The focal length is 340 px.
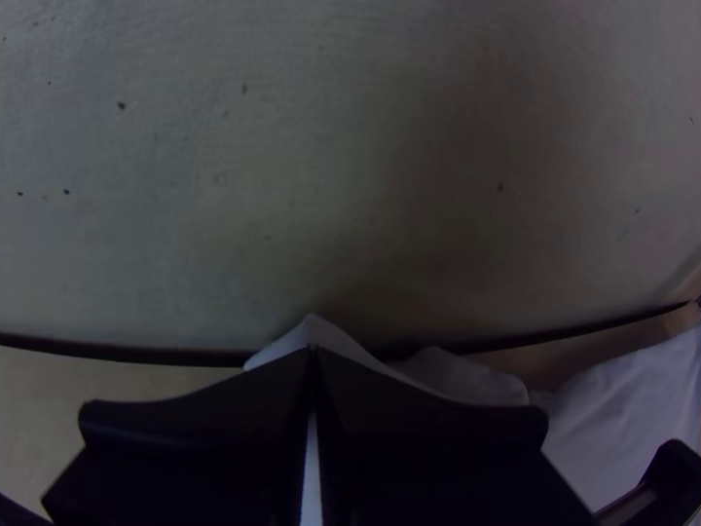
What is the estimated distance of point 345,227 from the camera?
0.149 meters

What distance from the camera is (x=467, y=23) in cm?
8.2

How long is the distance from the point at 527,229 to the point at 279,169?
0.446 feet

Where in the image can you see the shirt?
[322,336]

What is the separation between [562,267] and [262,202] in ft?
0.680

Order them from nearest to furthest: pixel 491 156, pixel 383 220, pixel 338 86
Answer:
1. pixel 338 86
2. pixel 491 156
3. pixel 383 220

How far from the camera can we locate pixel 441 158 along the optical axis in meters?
0.126

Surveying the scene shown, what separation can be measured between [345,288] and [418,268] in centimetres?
4.2

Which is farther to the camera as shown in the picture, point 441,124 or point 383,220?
point 383,220

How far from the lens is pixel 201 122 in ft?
0.315

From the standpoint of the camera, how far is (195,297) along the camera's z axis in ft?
0.567

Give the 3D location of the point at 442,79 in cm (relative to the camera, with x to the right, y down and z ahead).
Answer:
(3.2, -6.1, 9.8)

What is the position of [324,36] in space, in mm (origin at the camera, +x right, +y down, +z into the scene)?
(-6, -66, 82)

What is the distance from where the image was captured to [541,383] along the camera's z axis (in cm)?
25.4

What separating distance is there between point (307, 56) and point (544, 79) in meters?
0.089

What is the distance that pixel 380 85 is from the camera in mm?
98

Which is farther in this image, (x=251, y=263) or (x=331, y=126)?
(x=251, y=263)

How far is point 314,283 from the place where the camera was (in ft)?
0.586
